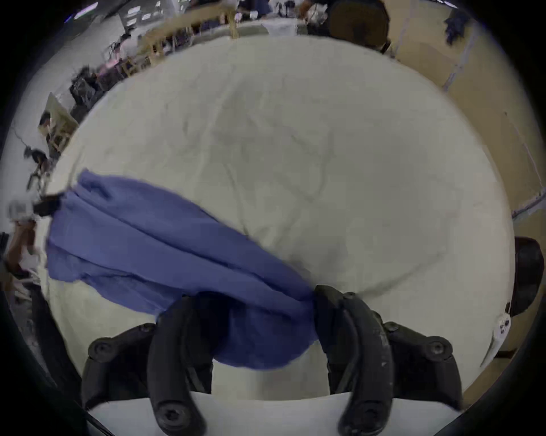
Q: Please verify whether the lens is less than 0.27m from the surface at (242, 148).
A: Yes.
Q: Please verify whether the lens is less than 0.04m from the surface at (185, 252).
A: No.
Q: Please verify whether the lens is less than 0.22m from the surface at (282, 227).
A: Yes.
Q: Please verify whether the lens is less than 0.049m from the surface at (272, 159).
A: No.
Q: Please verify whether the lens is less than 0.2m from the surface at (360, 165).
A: Yes.
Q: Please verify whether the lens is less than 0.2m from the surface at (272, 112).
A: Yes.
